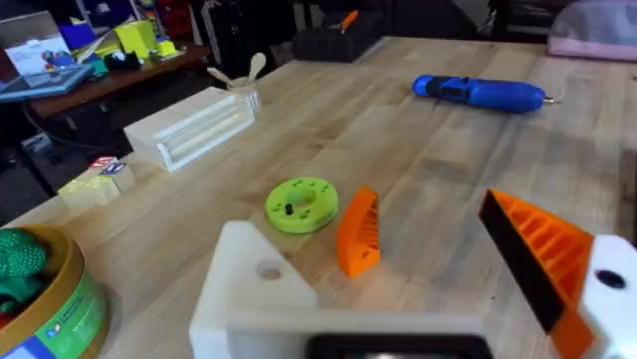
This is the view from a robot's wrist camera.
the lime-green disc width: 90 mm
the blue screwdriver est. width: 45 mm
